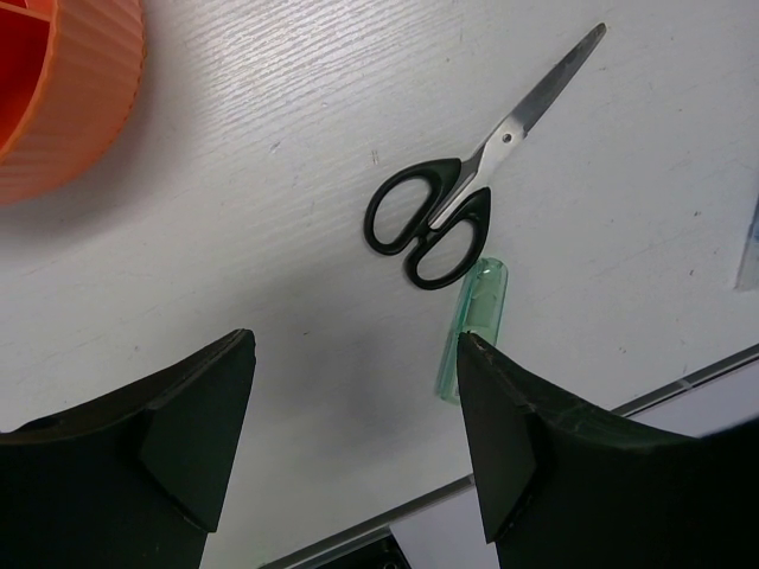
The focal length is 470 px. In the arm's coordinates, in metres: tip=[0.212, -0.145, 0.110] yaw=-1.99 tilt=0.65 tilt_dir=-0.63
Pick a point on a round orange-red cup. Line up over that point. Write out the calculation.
Round orange-red cup: pixel (72, 53)
Going straight down, the gripper lands at: (332, 273)
Offset right in the image ≈ -0.080 m
Offset up in the image ≈ 0.086 m
Image right, in the arm's axes = (cos(yaw), sin(yaw)) = (cos(-1.99), sin(-1.99)) = (-0.407, -0.913)
Image up, in the arm's axes = (-sin(yaw), cos(yaw)) = (0.913, -0.407)
Move = offset right · image right + offset up · image up = -0.080 · (-0.407, -0.913) + 0.086 · (0.913, -0.407) = (0.111, 0.038) m
New position = tip + move = (0.212, -0.145) + (0.111, 0.038) = (0.323, -0.107) m
Distance to move = √(0.111² + 0.038²) = 0.117 m
Lined up already (within 0.02 m)? 0.117 ≥ 0.02, so no
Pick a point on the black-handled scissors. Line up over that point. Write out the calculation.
Black-handled scissors: pixel (459, 196)
Going straight down, the gripper lands at: (332, 273)
Offset right in the image ≈ 0.064 m
Offset up in the image ≈ 0.040 m
Image right, in the arm's axes = (cos(yaw), sin(yaw)) = (cos(-1.99), sin(-1.99)) = (-0.407, -0.913)
Image up, in the arm's axes = (-sin(yaw), cos(yaw)) = (0.913, -0.407)
Move = offset right · image right + offset up · image up = 0.064 · (-0.407, -0.913) + 0.040 · (0.913, -0.407) = (0.010, -0.075) m
New position = tip + move = (0.212, -0.145) + (0.010, -0.075) = (0.222, -0.220) m
Distance to move = √(0.010² + (-0.075)²) = 0.076 m
Lined up already (within 0.02 m)? 0.076 ≥ 0.02, so no
